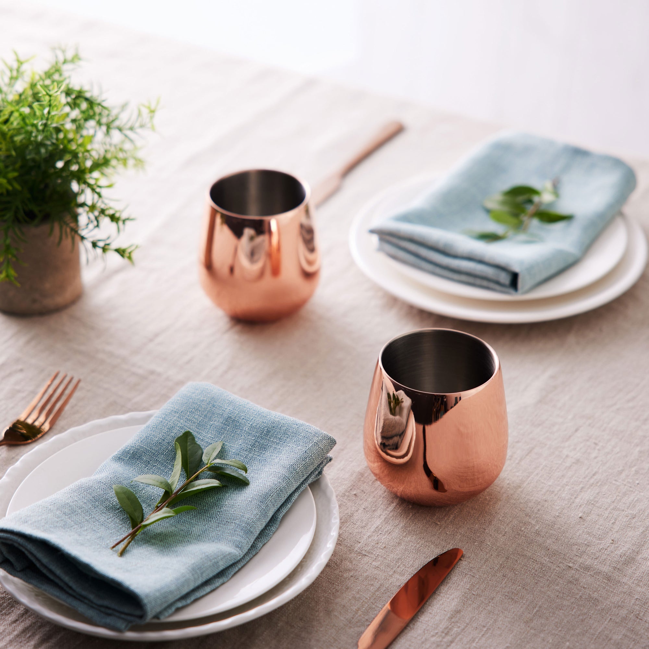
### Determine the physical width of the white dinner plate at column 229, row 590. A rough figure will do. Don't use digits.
Seven inches.

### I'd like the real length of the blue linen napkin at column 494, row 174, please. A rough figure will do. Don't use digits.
Nine inches.

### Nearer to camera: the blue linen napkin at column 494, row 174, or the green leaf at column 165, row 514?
The green leaf.

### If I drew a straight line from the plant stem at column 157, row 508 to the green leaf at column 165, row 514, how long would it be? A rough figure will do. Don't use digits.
One inch.

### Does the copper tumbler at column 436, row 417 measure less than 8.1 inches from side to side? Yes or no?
Yes.

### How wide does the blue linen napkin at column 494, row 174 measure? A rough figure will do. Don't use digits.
Five inches.

